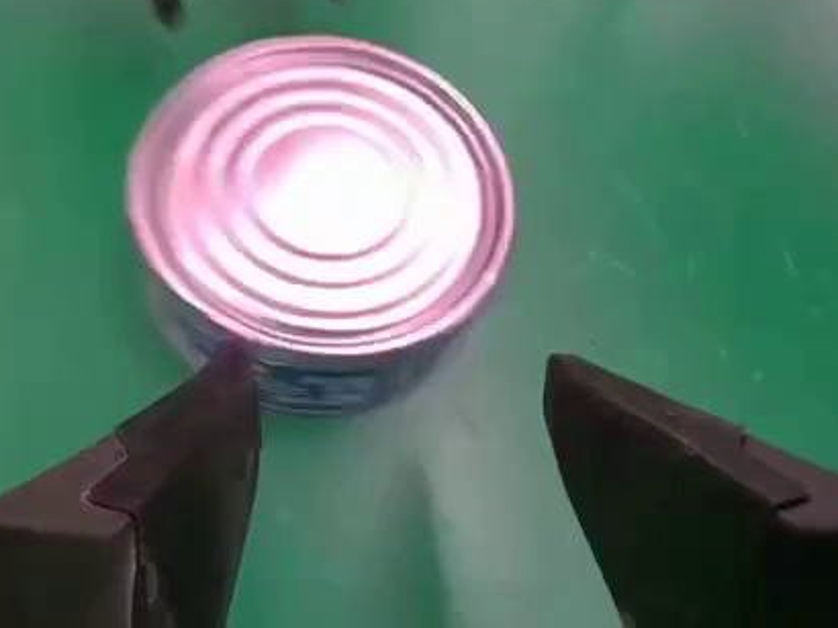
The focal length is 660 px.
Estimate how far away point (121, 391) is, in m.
0.152
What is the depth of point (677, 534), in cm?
6.9
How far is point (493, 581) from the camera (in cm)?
14.1
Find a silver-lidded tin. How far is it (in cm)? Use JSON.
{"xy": [321, 189], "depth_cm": 13.4}
